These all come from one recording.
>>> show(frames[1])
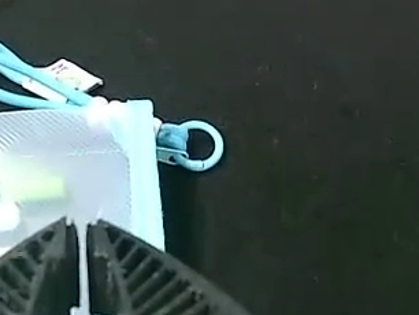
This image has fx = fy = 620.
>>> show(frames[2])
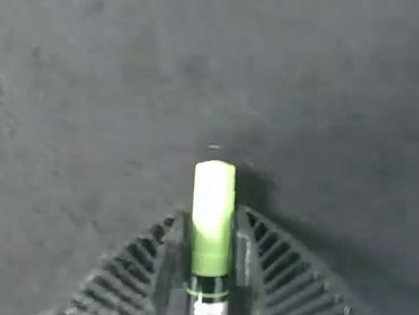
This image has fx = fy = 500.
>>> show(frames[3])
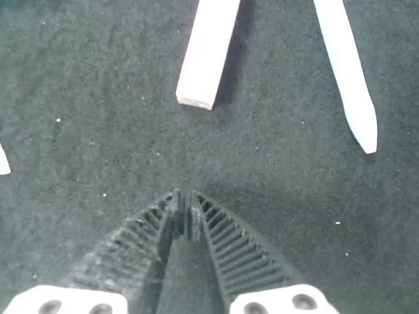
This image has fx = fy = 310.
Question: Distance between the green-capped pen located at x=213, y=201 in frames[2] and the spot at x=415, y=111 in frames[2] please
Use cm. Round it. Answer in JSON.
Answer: {"result_cm": 6}

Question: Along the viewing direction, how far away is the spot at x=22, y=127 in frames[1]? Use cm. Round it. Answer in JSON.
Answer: {"result_cm": 27}

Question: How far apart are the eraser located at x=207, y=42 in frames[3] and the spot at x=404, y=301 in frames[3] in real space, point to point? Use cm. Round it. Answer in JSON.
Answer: {"result_cm": 16}

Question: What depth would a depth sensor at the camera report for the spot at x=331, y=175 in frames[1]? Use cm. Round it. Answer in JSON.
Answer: {"result_cm": 26}

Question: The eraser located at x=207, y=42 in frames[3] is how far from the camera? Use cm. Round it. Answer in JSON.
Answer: {"result_cm": 15}

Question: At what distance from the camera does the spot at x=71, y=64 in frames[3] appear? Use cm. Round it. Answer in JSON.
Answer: {"result_cm": 15}

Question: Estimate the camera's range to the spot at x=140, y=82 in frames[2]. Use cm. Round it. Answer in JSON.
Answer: {"result_cm": 14}

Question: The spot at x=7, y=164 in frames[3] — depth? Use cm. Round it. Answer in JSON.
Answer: {"result_cm": 15}

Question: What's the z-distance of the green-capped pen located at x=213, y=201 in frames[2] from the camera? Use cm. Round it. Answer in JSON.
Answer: {"result_cm": 13}

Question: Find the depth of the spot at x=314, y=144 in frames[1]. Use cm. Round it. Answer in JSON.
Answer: {"result_cm": 27}

